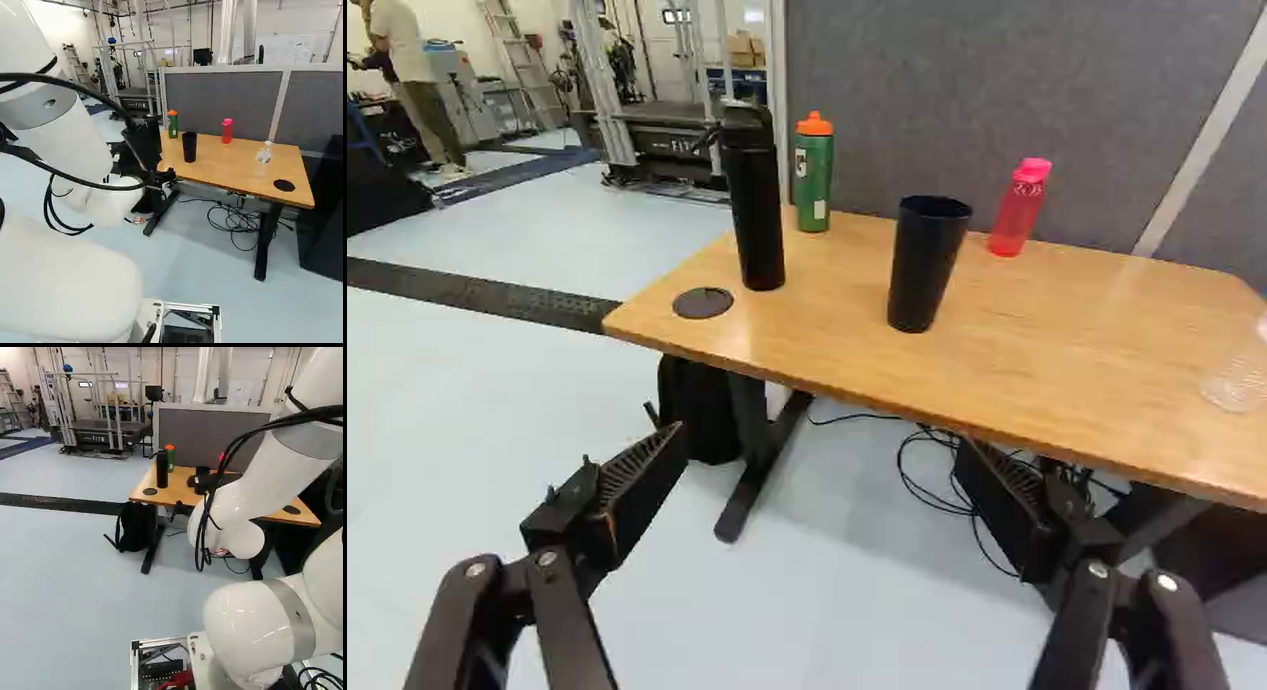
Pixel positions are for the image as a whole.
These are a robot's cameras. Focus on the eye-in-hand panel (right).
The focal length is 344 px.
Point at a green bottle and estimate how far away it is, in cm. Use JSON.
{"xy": [815, 186], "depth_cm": 69.2}
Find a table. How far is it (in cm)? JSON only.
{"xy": [1097, 309], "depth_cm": 54.9}
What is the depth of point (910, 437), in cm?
113.8
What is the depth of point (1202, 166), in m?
0.616
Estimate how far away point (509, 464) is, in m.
1.052
